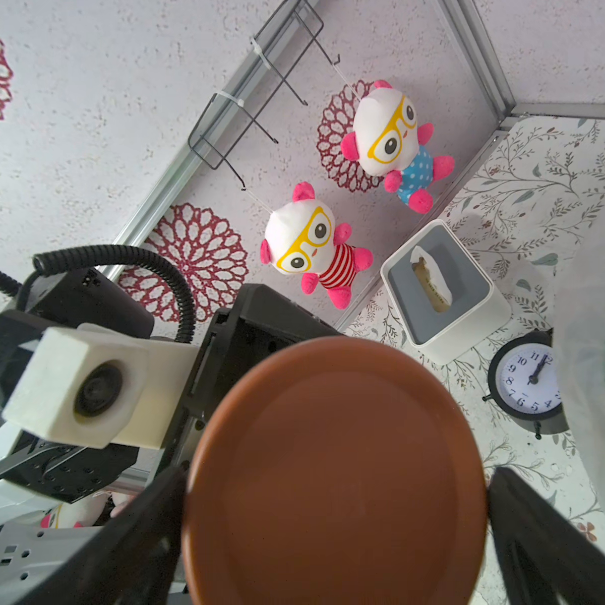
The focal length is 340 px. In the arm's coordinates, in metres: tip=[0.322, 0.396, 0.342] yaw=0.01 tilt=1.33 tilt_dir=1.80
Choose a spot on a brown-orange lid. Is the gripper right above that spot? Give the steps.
Brown-orange lid: pixel (335, 472)
Where the gripper would land: (340, 489)
Gap right in the picture ~ 0.009 m
Gap up in the picture ~ -0.001 m
Picture right, in the arm's axes = (cos(yaw), sin(yaw)) = (cos(0.01), sin(0.01)) = (1.000, 0.010)
Picture up, in the arm's axes = (-sin(yaw), cos(yaw)) = (-0.010, 1.000)
Move = gap right * picture right + gap up * picture up = 0.009 * (1.000, 0.010) + (-0.001) * (-0.010, 1.000) = (0.009, -0.001) m
New position = tip + move = (0.322, 0.396) + (0.009, -0.001) = (0.331, 0.395) m
Distance to move = sqrt(0.009**2 + (-0.001)**2) = 0.009 m
Lined up (within 0.02 m)? 0.009 < 0.02, so yes
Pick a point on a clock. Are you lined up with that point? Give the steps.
Clock: pixel (532, 379)
Where the gripper would land: (340, 489)
Gap right in the picture ~ 0.012 m
Gap up in the picture ~ 0.161 m
Picture right, in the arm's axes = (cos(yaw), sin(yaw)) = (cos(0.01), sin(0.01)) = (1.000, 0.010)
Picture up, in the arm's axes = (-sin(yaw), cos(yaw)) = (-0.010, 1.000)
Move = gap right * picture right + gap up * picture up = 0.012 * (1.000, 0.010) + 0.161 * (-0.010, 1.000) = (0.010, 0.161) m
New position = tip + move = (0.322, 0.396) + (0.010, 0.161) = (0.332, 0.557) m
Distance to move = sqrt(0.010**2 + 0.161**2) = 0.161 m
Lined up (within 0.02 m)? 0.161 >= 0.02, so no
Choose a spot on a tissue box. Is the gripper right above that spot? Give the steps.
Tissue box: pixel (444, 293)
Where the gripper would land: (340, 489)
Gap right in the picture ~ -0.041 m (measured in the arm's xy plane; from this camera angle, the point appears right of the landing spot)
Gap up in the picture ~ 0.293 m
Picture right, in the arm's axes = (cos(yaw), sin(yaw)) = (cos(0.01), sin(0.01)) = (1.000, 0.010)
Picture up, in the arm's axes = (-sin(yaw), cos(yaw)) = (-0.010, 1.000)
Move = gap right * picture right + gap up * picture up = -0.041 * (1.000, 0.010) + 0.293 * (-0.010, 1.000) = (-0.044, 0.293) m
New position = tip + move = (0.322, 0.396) + (-0.044, 0.293) = (0.278, 0.689) m
Distance to move = sqrt((-0.044)**2 + 0.293**2) = 0.296 m
Lined up (within 0.02 m)? 0.296 >= 0.02, so no
